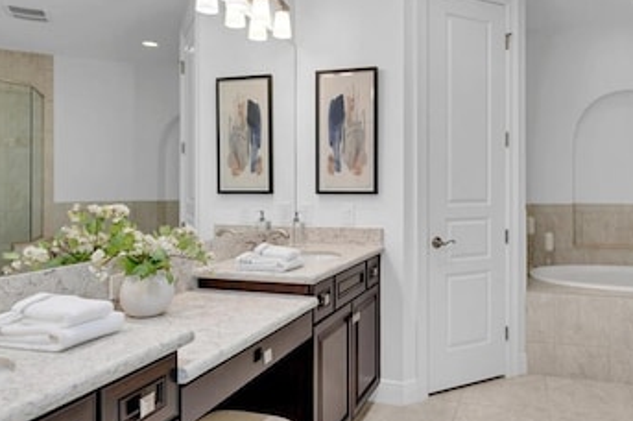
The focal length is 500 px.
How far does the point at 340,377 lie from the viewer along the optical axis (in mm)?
2303

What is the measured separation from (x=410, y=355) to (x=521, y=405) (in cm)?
70

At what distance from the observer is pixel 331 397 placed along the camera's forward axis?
221 centimetres

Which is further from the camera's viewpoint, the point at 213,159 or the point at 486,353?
the point at 486,353

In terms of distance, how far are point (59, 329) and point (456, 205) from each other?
227 centimetres

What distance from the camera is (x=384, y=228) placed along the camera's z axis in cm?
285

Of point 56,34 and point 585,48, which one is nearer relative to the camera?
point 56,34

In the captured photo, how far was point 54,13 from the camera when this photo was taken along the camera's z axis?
5.45ft

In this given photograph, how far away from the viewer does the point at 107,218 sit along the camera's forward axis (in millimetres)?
1755

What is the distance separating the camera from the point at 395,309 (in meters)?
2.84

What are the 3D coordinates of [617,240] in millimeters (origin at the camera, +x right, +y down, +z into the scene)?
(2668, 274, 4018)

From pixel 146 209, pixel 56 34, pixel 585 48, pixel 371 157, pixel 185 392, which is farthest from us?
pixel 585 48

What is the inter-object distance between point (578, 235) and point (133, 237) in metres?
3.84

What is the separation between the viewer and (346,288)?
2376mm

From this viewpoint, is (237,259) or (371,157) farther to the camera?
(371,157)

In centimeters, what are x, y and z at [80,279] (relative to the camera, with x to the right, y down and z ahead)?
(-74, 22, 175)

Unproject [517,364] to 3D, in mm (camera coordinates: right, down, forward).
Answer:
(1348, 1022, 3143)

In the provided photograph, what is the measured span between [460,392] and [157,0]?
8.55 feet

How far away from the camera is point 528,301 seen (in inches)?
125

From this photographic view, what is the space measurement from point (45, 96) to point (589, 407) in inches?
116

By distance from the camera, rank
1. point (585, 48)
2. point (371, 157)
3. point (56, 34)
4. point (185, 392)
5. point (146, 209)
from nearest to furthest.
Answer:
point (185, 392) → point (56, 34) → point (146, 209) → point (371, 157) → point (585, 48)

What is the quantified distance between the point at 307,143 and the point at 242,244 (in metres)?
0.74

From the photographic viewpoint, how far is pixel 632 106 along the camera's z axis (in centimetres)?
400
